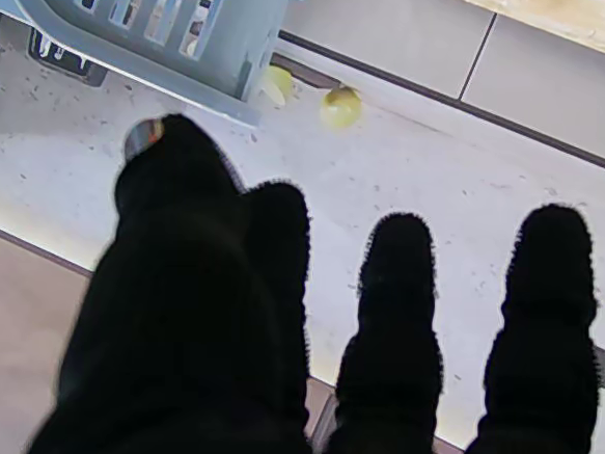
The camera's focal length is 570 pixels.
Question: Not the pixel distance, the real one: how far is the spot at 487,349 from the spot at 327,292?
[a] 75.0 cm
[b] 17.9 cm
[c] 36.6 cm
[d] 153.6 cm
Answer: [b] 17.9 cm

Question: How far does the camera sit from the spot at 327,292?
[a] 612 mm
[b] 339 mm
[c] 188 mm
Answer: [a] 612 mm

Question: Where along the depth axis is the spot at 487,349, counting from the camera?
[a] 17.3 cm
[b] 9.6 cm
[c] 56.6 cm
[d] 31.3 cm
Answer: [c] 56.6 cm

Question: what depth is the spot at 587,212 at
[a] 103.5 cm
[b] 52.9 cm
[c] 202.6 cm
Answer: [b] 52.9 cm

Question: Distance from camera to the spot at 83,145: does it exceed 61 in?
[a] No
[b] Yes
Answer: [a] No

